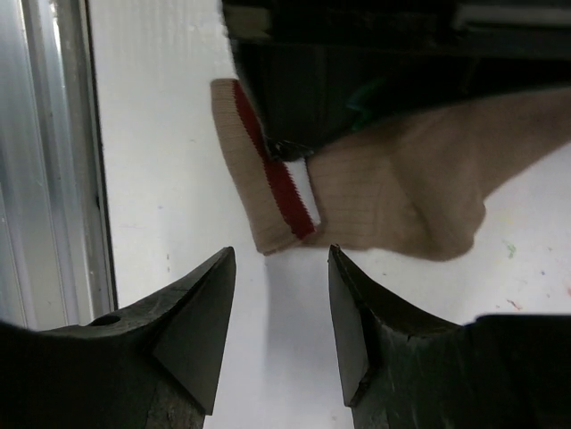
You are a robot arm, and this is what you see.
If the image is given a quarter turn clockwise, would the long tan-brown cloth sock located at (403, 185) end up below or above the red strip?
Below.

Splitting the picture with one vertical line so the long tan-brown cloth sock located at (403, 185) and the red strip land on different sides, which side gets the red strip: right or left?
Left.

